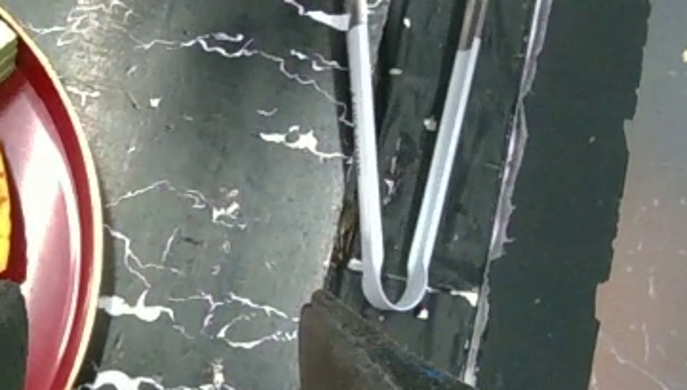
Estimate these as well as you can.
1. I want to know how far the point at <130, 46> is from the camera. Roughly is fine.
That's 38 centimetres.
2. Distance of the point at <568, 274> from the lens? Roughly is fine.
Around 41 centimetres.
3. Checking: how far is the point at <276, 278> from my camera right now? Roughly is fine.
Roughly 38 centimetres.
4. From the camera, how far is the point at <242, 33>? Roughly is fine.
The camera is 40 centimetres from the point at <242, 33>.
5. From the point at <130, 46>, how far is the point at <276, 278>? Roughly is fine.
I get 13 centimetres.
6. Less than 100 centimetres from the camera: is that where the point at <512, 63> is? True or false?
True.
